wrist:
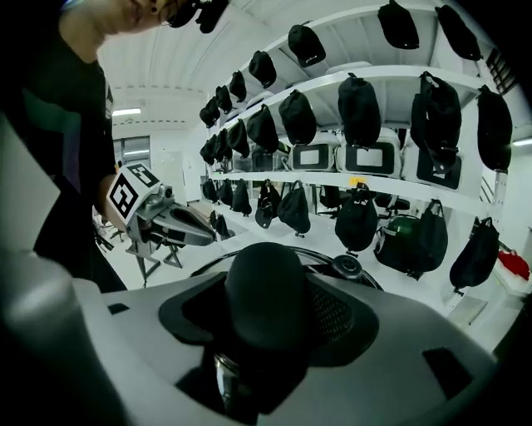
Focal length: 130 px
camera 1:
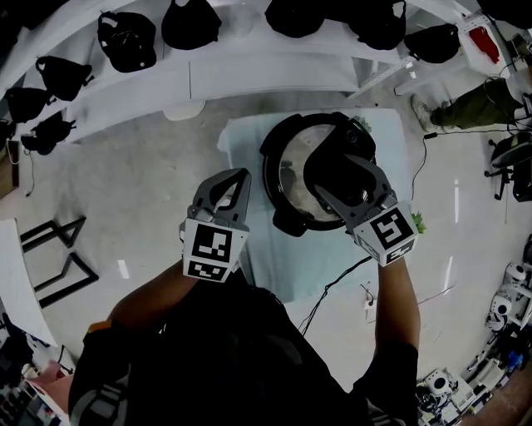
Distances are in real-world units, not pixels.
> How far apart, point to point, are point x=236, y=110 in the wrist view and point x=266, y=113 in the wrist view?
66.7 cm
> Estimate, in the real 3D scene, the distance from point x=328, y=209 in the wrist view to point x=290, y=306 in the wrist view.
228.7 cm
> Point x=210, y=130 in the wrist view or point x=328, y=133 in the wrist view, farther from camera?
point x=210, y=130 in the wrist view
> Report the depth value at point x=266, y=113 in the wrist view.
54.0 cm
